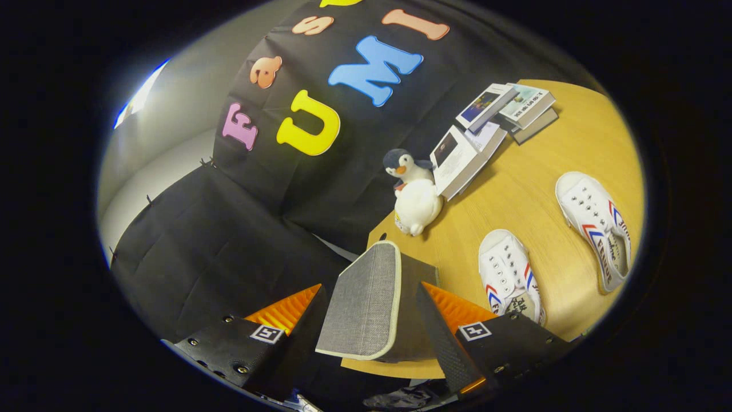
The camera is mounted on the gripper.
Judge whether pixel column 458, row 101 lies more than 0.99 m away from the camera. Answer yes or no. -> no
Judge whether the plush penguin at column 414, row 197 lies more than 1.3 m away from the camera. Answer yes or no. -> no
Judge whether pixel column 389, row 107 lies more than 1.7 m away from the camera. Answer yes or no. -> no
Judge whether pixel column 318, row 151 lies more than 2.1 m away from the camera. Answer yes or no. -> no
Judge whether pixel column 471, row 205 lies more than 1 m away from the camera. Answer yes or no. -> no
